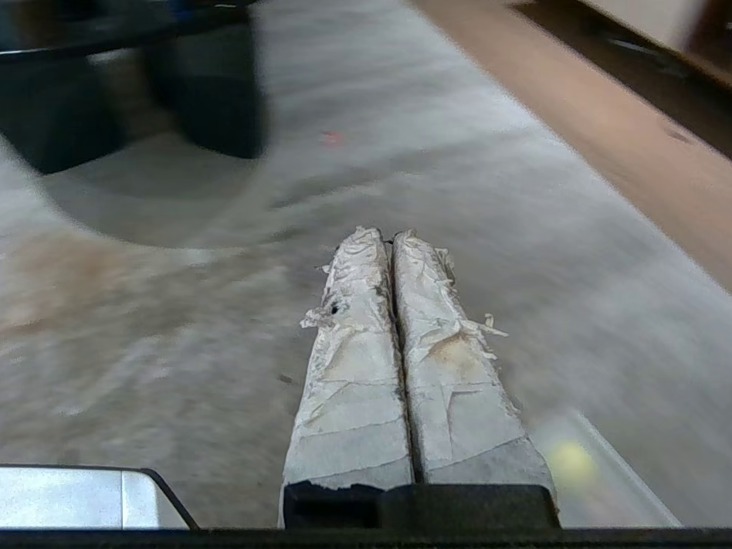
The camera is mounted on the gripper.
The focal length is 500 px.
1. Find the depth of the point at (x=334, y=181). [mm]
Somewhere near 1109 millimeters.
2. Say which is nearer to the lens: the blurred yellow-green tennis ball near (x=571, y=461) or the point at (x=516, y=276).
Pretty sure it's the blurred yellow-green tennis ball near (x=571, y=461).
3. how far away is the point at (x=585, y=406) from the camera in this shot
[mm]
Close to 755 millimeters.
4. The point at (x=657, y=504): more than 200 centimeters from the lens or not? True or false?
false
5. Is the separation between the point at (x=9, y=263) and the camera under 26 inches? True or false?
false
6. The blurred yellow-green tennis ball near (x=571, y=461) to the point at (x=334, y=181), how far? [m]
Roughly 0.715 meters.
